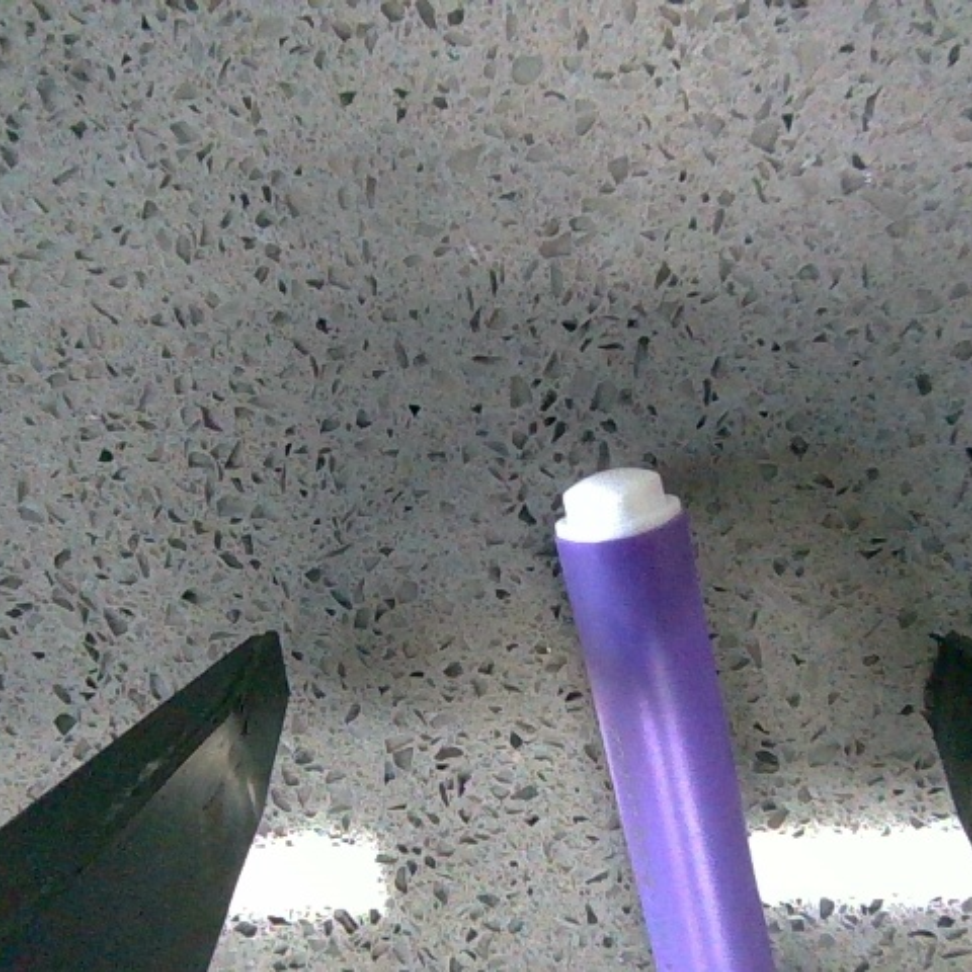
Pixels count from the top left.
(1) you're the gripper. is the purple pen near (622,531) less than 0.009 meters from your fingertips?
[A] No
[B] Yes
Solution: A
